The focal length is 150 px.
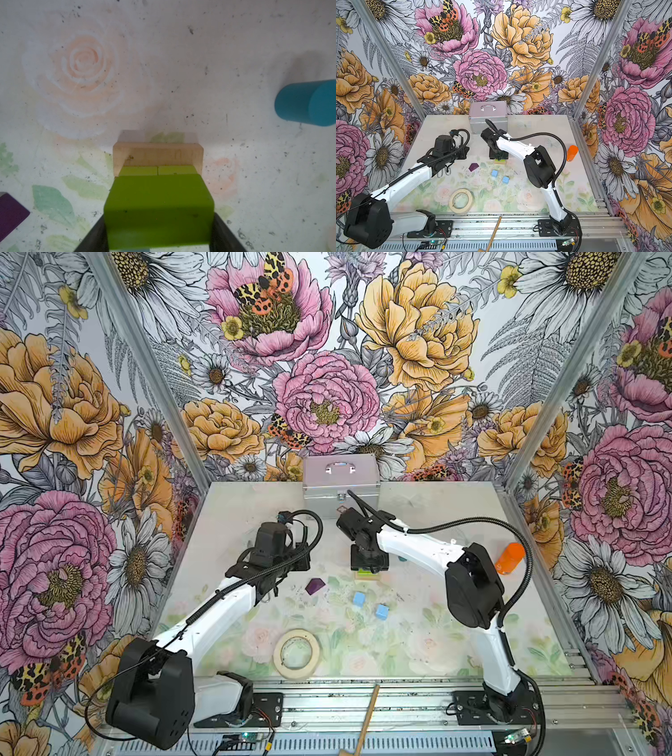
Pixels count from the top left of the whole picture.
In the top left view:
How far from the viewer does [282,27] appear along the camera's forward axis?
128mm

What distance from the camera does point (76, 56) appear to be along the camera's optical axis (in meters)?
0.119

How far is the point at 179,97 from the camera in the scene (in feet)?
0.429

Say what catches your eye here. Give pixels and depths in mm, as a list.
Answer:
- lime-green block (158, 210): 77 mm
- teal cylinder (312, 103): 108 mm

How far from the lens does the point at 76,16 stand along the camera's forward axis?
0.376 ft

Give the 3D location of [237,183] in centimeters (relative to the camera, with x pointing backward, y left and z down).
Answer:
(-14.9, -6.8, 5.4)

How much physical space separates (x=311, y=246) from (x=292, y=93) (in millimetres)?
169

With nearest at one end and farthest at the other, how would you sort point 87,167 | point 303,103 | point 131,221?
point 131,221, point 303,103, point 87,167

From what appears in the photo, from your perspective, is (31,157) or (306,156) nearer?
(31,157)

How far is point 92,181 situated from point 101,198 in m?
0.018

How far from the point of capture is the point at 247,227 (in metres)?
0.158

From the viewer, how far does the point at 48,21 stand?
113mm

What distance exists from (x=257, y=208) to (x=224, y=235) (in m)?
0.108

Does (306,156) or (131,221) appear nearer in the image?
(131,221)

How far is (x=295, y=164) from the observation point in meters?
0.150

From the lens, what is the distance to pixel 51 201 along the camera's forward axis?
13.6 centimetres

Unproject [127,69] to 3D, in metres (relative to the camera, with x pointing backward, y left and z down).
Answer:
(-0.124, 0.033, -0.042)

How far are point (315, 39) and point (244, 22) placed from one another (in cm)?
6.0
